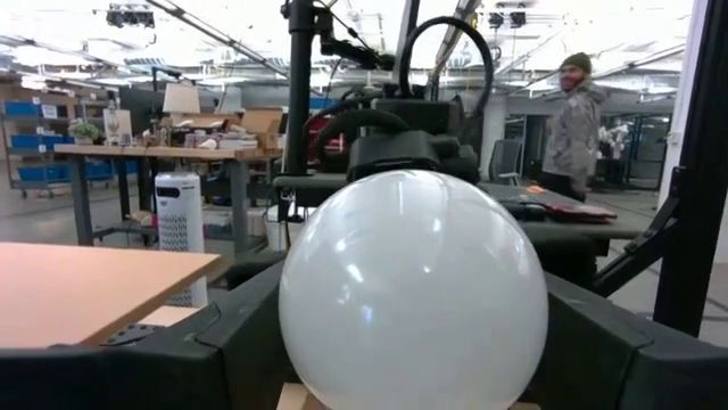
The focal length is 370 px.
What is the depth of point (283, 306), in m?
0.081
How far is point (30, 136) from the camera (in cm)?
501.0
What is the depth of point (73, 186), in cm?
243.8
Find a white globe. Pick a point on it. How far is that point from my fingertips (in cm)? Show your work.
Where the fingertips would meet: at (401, 272), depth ~ 11.0 cm
White globe: at (412, 289), depth ~ 7.0 cm
Ahead = object depth - fingertip depth = 7.0 - 11.0 = -4.0 cm
Right of the fingertips ~ -0.2 cm
Down from the fingertips ~ -0.4 cm
Distance = sqrt(ahead**2 + right**2 + down**2) = sqrt((-4.0)**2 + (-0.2)**2 + (-0.4)**2) = 4.0 cm
